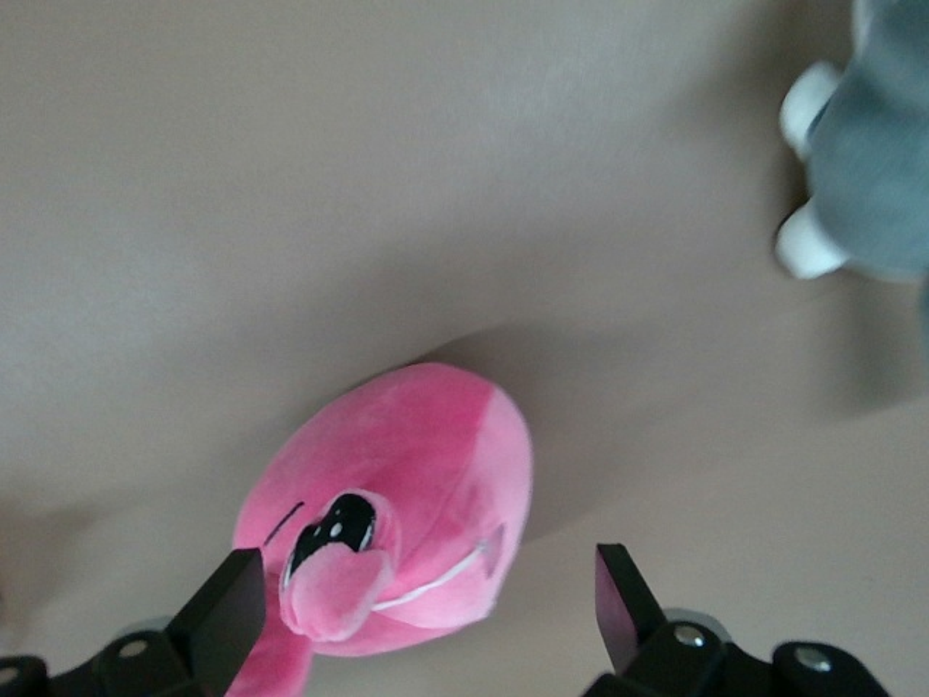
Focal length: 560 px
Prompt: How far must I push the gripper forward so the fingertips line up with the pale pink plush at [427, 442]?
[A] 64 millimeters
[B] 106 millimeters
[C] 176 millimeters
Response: [B]

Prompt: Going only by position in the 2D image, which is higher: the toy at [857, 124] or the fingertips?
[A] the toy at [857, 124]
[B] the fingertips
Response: [A]

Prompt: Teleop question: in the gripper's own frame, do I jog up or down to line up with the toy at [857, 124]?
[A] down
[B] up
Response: [B]

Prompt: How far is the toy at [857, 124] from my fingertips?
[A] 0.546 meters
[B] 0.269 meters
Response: [B]

